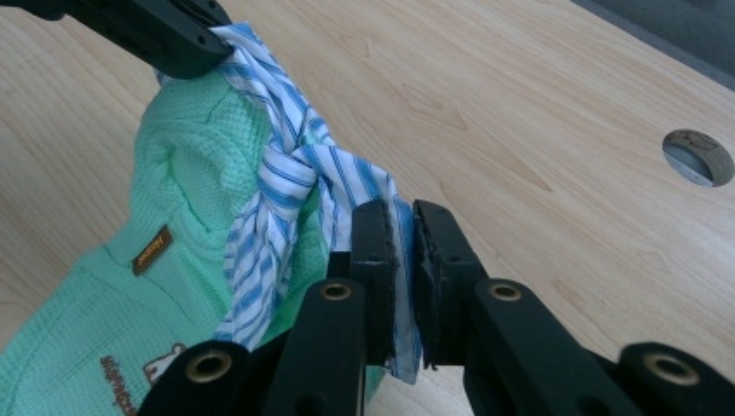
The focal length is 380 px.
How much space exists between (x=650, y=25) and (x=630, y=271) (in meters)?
1.300

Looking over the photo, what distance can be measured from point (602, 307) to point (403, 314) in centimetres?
18.6

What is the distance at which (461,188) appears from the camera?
24.8cm

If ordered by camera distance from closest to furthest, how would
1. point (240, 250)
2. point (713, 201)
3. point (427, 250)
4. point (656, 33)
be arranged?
point (427, 250) < point (240, 250) < point (713, 201) < point (656, 33)

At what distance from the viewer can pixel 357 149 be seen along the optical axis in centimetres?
25.8

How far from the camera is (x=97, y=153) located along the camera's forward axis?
24.9 centimetres

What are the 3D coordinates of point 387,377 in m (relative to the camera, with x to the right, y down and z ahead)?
(0.011, 0.089, 0.196)

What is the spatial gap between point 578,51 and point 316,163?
1.006 ft

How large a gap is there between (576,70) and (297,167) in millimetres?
291

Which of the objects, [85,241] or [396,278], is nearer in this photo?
[396,278]

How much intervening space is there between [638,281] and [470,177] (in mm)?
118

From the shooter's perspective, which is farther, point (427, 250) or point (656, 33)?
point (656, 33)

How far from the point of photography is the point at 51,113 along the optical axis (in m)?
0.261

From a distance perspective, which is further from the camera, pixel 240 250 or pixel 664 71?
pixel 664 71

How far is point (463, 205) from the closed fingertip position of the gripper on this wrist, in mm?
141

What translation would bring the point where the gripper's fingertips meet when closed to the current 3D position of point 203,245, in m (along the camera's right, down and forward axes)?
(-0.075, 0.009, 0.040)

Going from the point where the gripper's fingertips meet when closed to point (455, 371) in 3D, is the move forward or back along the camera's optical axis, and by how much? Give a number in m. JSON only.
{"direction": "forward", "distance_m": 0.087}

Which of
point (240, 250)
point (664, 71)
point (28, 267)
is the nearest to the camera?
point (240, 250)

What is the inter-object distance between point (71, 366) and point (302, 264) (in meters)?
0.157

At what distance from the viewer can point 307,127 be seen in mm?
111

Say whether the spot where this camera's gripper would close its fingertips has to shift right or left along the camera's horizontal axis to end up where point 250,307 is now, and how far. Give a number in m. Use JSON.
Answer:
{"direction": "left", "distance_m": 0.043}

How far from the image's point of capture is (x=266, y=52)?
0.377 ft

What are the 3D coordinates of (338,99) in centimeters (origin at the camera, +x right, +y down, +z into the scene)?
(-2.1, -7.9, 27.7)

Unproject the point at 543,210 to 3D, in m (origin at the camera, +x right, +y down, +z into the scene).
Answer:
(0.114, 0.002, 0.244)

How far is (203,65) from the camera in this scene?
0.408 feet

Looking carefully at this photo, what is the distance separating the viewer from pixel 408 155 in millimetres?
258

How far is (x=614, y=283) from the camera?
22.4cm
